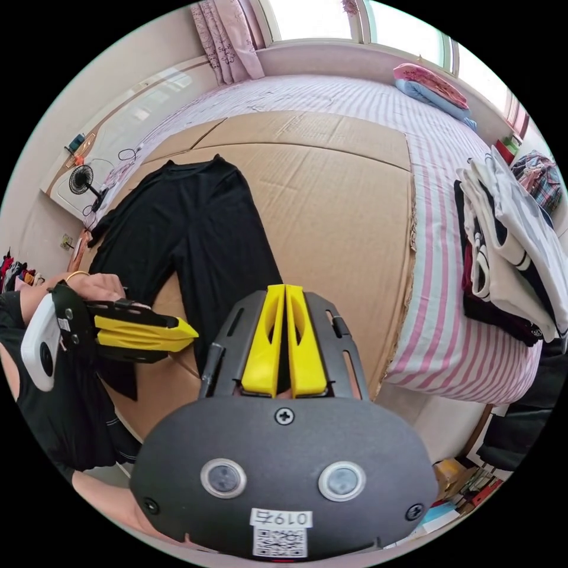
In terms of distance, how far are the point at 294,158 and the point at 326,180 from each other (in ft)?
0.315

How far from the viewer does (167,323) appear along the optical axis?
14.4cm

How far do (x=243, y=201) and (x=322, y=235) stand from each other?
144mm

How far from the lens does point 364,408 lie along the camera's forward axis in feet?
0.145

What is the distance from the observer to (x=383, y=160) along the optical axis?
0.243 m

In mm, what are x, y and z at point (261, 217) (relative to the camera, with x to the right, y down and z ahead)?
(-36, -105, 235)

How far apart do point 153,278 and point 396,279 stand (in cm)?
36.4

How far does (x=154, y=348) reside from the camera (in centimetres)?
13.7

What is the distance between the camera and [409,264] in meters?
0.179

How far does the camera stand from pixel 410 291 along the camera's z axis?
170 mm

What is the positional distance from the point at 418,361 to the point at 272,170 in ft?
1.284

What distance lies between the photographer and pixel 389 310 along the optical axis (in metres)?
0.169

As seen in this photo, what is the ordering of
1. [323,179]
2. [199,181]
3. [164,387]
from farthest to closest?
[199,181] → [323,179] → [164,387]

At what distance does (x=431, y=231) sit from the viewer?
0.210 metres

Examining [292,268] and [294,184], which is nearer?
[292,268]

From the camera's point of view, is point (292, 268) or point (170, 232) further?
point (170, 232)

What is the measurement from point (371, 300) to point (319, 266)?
0.240 ft

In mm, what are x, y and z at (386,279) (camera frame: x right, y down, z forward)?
(121, -10, 179)

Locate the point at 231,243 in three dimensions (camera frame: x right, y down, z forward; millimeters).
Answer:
(-78, -63, 225)

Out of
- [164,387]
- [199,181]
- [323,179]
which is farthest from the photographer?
[199,181]

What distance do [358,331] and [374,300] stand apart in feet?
0.134

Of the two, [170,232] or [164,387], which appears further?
[170,232]

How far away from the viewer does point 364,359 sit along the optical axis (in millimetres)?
159
